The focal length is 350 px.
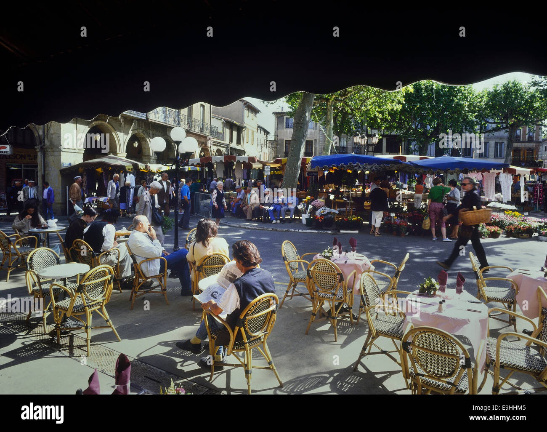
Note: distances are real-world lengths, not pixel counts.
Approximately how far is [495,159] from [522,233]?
42144 mm

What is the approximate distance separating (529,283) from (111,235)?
5.90 meters

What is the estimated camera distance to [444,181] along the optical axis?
31.8m

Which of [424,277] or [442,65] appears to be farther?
[424,277]

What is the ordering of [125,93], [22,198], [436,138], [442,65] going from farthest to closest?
[436,138] → [22,198] → [125,93] → [442,65]

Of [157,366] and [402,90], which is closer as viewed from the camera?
[157,366]

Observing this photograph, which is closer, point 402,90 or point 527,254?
point 527,254

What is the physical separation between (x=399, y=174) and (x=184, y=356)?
24.0 meters

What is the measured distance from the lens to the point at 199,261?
16.1 feet

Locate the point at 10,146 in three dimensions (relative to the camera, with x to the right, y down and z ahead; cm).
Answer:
(-1170, -310, 1580)

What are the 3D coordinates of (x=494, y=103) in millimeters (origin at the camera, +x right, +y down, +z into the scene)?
(21448, -10918, 34406)

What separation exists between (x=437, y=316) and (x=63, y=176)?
1838 cm

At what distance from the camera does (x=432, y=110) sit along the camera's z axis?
33594 mm

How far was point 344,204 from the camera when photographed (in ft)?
48.8

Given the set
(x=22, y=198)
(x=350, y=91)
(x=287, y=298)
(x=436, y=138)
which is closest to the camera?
(x=287, y=298)

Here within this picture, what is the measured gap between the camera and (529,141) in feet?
151

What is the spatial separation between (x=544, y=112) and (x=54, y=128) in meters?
37.9

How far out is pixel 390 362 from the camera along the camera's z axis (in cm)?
375

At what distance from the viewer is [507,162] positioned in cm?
3456

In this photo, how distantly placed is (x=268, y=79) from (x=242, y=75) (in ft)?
0.69

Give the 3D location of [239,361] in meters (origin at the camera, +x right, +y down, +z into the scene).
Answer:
(-0.35, 1.48, 3.61)

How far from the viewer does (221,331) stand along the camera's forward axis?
3.38m

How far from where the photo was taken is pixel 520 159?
43.1 m
